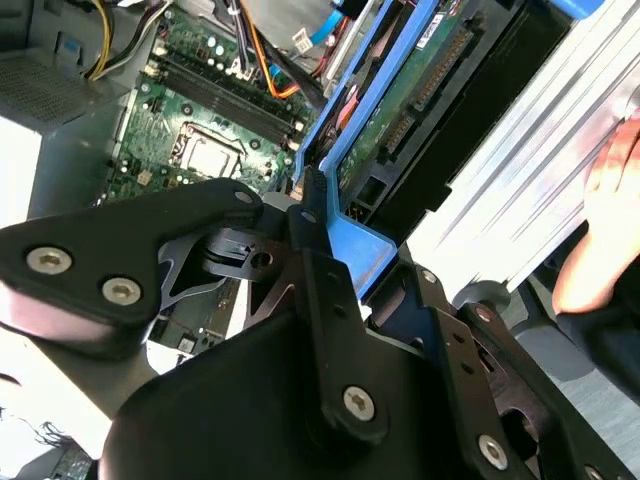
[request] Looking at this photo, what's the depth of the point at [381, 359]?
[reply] Maybe 8 cm.
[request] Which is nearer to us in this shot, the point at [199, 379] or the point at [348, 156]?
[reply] That would be the point at [199, 379].
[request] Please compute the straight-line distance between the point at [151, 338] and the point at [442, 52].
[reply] About 33 cm, straight-line.
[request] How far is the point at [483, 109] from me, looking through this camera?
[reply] Depth: 12 cm.
